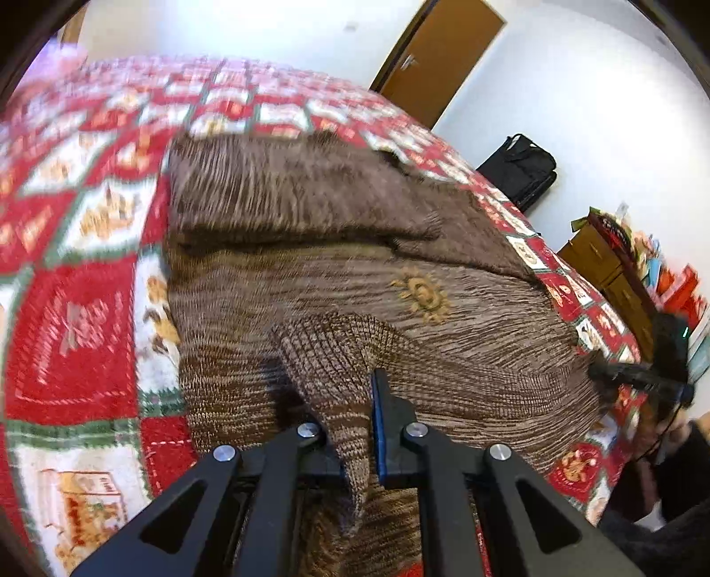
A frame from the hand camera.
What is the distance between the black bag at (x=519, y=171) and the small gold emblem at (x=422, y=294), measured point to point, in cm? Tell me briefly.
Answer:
About 215.3 cm, straight-line.
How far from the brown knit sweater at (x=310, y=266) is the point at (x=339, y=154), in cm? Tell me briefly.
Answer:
Looks like 20.6 cm.
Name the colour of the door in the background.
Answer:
Brown
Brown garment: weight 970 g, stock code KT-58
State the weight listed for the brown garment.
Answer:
970 g
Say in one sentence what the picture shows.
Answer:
Two black grippers are handling a brown garment laid out on a patchwork-patterned cloth in a room.
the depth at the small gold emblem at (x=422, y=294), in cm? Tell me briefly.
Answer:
Maybe 19.5 cm.
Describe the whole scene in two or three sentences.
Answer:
A brown textured garment lies partly folded on a surface covered with a patchwork-patterned cloth, and black gripper jaws reach in from the bottom of the view. Another black gripper is at the garment's edge on the right. Behind are a door, a pale wall, a dark bag and a wooden cabinet with assorted items on top.
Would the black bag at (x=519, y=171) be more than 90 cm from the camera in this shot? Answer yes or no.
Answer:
yes
